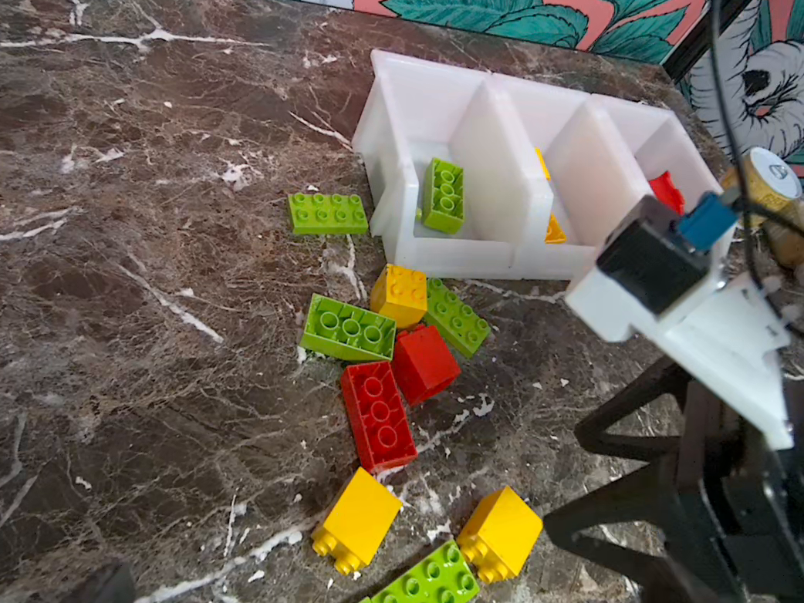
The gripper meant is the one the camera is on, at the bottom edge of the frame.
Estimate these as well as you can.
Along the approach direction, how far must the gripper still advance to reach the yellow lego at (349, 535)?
13.8 cm.

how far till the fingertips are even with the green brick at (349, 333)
25.8 cm.

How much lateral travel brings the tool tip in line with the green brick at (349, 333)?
2.1 cm left.

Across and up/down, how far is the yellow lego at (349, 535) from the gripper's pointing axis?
1.6 cm left, 15.2 cm down.

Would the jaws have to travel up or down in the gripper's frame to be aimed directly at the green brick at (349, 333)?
Down.

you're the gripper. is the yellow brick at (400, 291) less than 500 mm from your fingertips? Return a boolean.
True

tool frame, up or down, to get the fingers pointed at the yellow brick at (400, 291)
Down.

